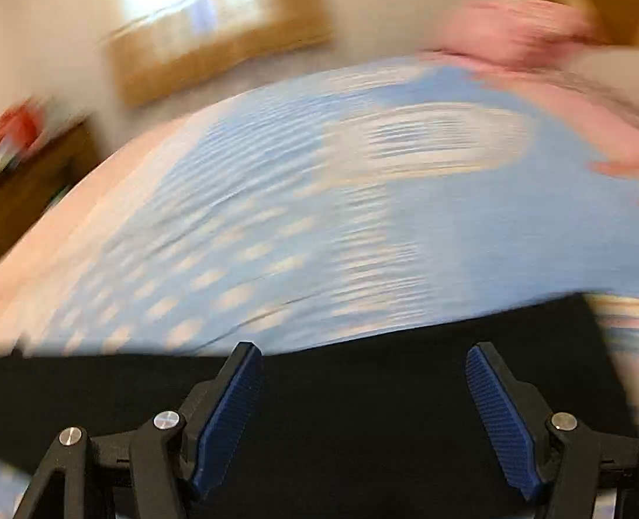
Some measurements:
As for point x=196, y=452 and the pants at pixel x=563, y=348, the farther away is the pants at pixel x=563, y=348.
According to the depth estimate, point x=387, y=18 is 185.6 cm from the camera.
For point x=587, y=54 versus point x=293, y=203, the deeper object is point x=587, y=54.
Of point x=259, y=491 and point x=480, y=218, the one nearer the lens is point x=259, y=491.
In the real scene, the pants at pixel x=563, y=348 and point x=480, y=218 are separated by 17.3 cm, point to point.
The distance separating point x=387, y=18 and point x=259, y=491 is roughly 238.4 cm.
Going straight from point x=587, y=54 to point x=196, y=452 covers 94.4 cm.
